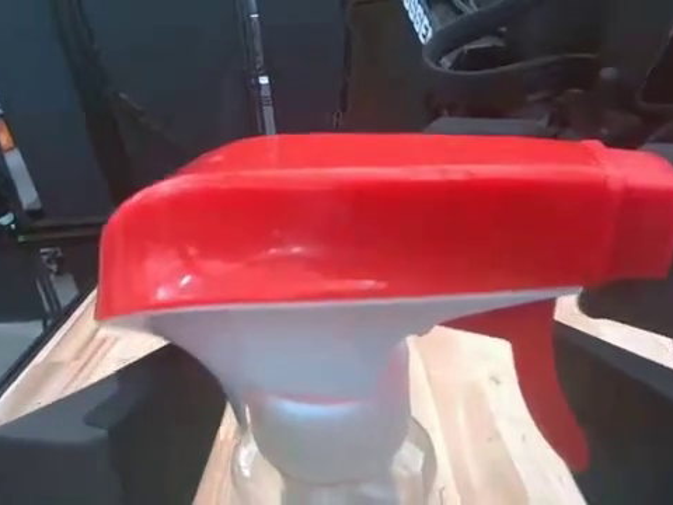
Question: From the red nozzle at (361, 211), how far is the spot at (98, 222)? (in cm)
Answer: 82.0 cm or so.

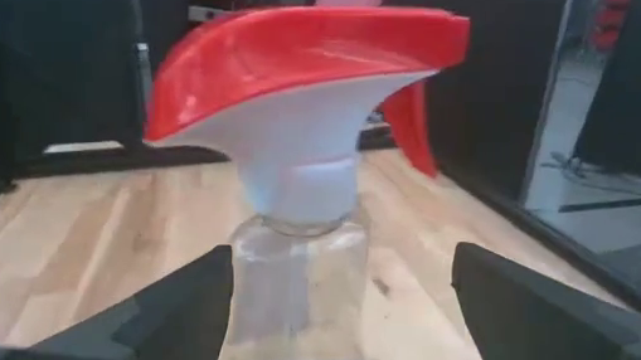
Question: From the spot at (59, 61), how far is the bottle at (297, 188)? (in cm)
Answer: 143.3 cm or so.

